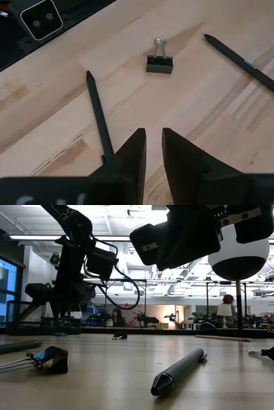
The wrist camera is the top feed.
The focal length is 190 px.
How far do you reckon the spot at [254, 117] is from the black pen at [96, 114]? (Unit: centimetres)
18.3 cm

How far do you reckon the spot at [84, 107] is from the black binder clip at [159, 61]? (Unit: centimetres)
10.8 cm

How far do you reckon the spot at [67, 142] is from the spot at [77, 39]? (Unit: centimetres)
14.2 cm

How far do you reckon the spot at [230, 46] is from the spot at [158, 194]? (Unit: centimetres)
21.6 cm

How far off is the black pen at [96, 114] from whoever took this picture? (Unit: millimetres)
213 mm

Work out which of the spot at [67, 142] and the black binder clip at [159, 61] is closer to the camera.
the spot at [67, 142]

